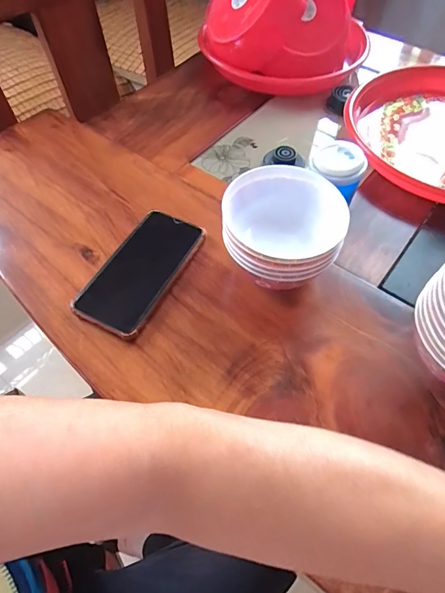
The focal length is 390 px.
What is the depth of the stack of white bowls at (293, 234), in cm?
39.2
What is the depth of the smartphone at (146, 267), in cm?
40.7
